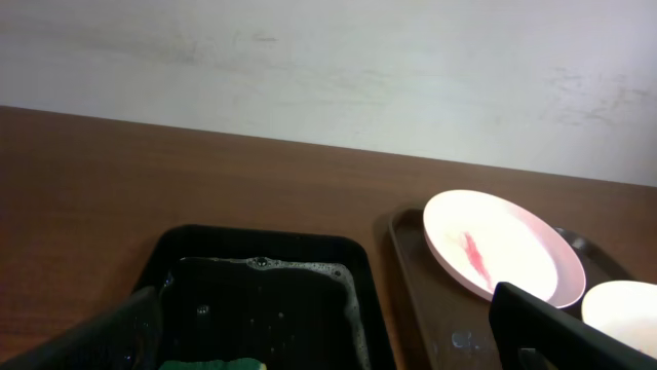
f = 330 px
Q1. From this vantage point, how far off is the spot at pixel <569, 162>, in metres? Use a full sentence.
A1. The spot at pixel <569, 162> lies at roughly 0.669 metres from the camera.

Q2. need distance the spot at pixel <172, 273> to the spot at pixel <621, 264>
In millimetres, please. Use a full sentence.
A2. Taking depth into account, the spot at pixel <172, 273> and the spot at pixel <621, 264> are 549 millimetres apart.

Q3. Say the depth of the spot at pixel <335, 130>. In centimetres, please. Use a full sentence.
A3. In camera coordinates, the spot at pixel <335, 130> has a depth of 62.4 centimetres.

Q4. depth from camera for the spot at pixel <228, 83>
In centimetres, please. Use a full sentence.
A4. From the viewpoint of this photo, the spot at pixel <228, 83> is 57.3 centimetres away.

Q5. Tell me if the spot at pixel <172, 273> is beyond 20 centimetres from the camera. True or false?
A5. true

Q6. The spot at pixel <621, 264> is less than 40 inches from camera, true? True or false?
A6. true

